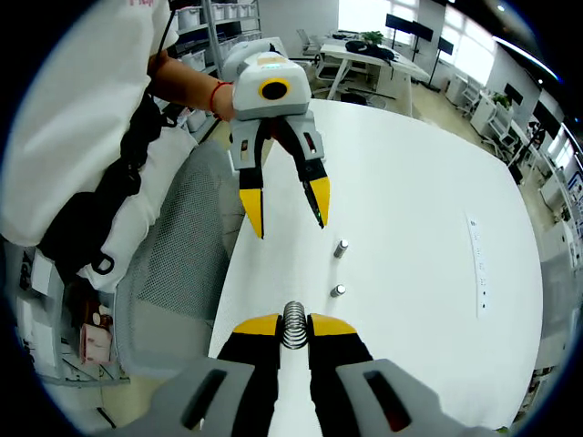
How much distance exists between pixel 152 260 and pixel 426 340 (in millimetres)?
524

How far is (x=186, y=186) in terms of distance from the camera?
1.025 feet

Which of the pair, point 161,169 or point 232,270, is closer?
point 161,169

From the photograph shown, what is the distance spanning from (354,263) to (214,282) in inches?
11.26

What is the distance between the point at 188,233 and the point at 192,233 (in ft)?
0.034

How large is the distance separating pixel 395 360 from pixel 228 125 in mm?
2336

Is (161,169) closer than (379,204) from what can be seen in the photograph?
Yes

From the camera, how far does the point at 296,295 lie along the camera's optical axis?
324mm

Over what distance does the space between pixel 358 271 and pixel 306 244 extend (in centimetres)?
11.3

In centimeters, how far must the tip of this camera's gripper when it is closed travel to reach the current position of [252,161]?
14.6

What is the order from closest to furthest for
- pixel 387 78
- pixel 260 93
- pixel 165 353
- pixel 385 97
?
1. pixel 260 93
2. pixel 165 353
3. pixel 387 78
4. pixel 385 97

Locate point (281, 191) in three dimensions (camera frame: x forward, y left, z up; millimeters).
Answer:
(432, 29, 77)

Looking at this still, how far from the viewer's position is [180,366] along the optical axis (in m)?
0.221

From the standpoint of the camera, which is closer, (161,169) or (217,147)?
(161,169)

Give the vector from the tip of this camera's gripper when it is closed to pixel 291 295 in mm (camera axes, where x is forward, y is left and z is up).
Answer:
(199, 11, -62)

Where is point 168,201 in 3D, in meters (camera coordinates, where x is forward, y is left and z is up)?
(0.283, 0.223, 0.042)

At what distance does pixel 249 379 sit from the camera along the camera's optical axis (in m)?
0.048

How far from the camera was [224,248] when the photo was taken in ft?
1.318

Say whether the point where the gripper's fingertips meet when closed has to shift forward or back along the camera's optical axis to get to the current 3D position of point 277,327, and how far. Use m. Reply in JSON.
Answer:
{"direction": "back", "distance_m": 0.032}

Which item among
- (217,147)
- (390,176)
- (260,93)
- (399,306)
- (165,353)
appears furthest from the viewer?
(390,176)

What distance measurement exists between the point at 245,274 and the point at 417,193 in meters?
0.452

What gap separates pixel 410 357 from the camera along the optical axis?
24.9 centimetres

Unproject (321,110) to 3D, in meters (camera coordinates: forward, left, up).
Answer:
(0.604, -0.095, 0.418)

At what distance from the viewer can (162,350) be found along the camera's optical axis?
0.676 ft

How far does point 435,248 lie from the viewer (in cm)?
34.8

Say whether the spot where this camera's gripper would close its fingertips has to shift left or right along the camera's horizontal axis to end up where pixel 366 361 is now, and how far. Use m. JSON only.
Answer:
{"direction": "right", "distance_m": 0.024}

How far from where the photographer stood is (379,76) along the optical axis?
1.894 metres
